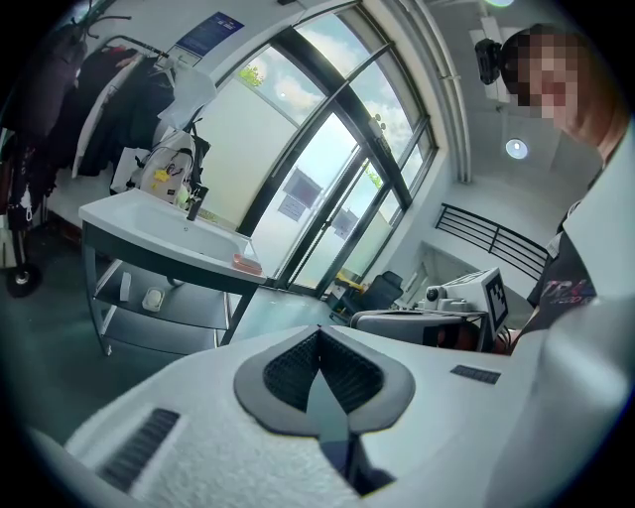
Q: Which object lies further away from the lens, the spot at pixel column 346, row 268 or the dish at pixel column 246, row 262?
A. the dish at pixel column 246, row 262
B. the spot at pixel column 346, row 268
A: B
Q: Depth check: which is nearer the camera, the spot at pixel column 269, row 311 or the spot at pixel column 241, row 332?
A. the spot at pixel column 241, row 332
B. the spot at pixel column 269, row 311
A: A
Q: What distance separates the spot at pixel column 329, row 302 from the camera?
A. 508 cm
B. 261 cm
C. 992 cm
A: B
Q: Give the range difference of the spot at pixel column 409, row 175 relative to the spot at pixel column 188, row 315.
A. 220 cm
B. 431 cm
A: A
